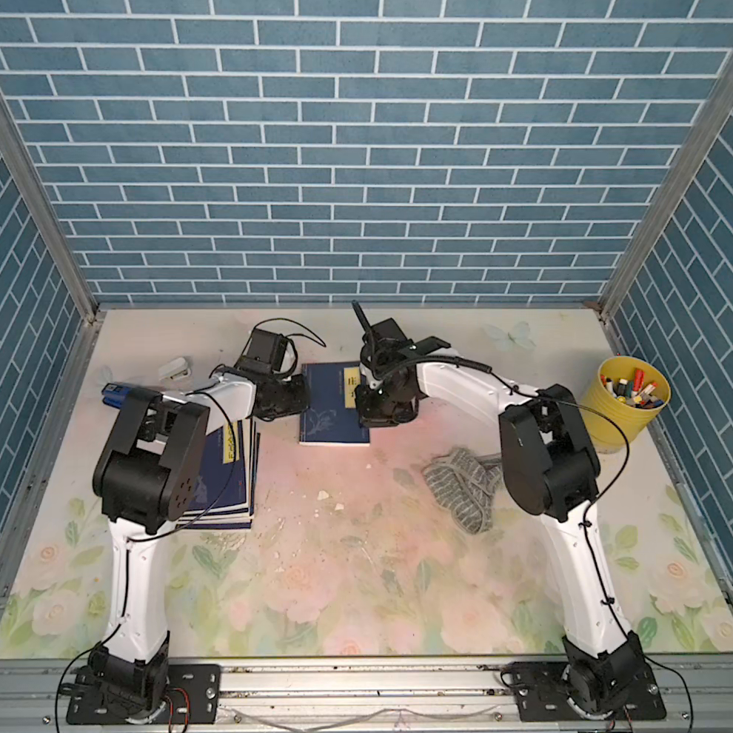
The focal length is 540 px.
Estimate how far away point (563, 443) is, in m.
0.639
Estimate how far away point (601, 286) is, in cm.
124.3
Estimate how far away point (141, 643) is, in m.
0.630
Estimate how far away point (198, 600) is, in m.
0.834
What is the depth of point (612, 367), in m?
0.945
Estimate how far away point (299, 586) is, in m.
0.850
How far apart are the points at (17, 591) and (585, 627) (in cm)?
80.9
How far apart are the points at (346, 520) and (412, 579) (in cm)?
14.1
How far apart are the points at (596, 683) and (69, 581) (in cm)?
75.8
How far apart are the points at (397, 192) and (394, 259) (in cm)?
15.0
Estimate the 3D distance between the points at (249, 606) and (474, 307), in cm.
81.9
